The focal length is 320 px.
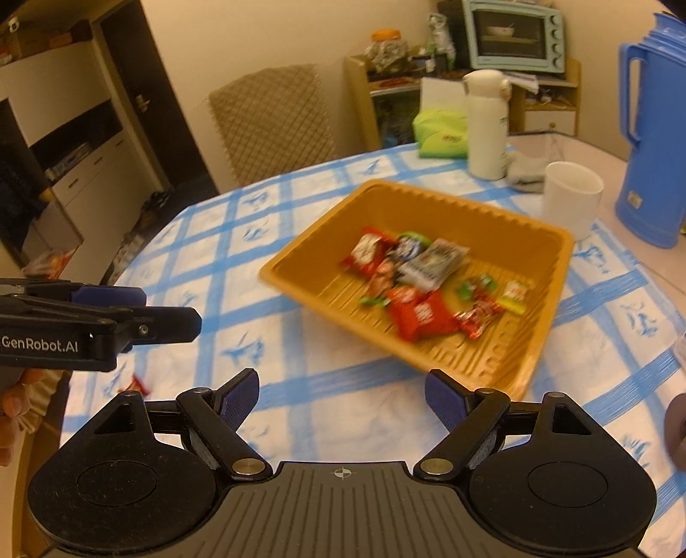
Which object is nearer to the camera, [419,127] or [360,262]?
[360,262]

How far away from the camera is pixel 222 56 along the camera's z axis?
0.989 meters

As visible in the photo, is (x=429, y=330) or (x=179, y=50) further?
(x=179, y=50)

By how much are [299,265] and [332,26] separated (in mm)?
1220

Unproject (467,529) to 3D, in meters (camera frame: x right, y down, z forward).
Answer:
(0.020, 0.038, 0.039)

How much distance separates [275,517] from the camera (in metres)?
0.044

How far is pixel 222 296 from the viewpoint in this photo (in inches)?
16.60

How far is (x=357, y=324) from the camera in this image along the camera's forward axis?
259 millimetres

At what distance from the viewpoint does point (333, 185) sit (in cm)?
56.2

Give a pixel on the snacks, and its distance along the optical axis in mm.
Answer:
(422, 318), 293 mm

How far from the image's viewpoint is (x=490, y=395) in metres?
0.086

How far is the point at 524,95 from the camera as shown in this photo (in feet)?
2.809

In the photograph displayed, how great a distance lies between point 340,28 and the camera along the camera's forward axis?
0.965 metres

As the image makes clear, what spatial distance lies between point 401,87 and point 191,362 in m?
0.977

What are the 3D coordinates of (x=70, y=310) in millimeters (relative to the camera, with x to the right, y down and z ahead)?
(-113, 6, 97)

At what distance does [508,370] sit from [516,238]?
162 mm

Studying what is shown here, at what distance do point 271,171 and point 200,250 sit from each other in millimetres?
798

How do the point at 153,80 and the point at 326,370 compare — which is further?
the point at 153,80

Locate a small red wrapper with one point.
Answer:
(139, 385)
